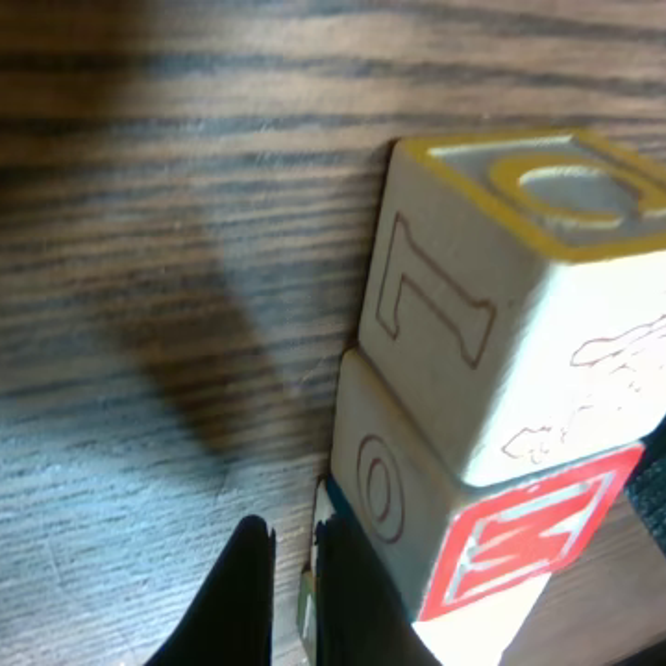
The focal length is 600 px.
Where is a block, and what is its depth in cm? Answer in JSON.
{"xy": [565, 269], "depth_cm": 5.1}
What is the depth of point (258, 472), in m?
0.101
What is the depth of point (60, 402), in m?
0.077
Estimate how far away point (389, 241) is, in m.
0.074
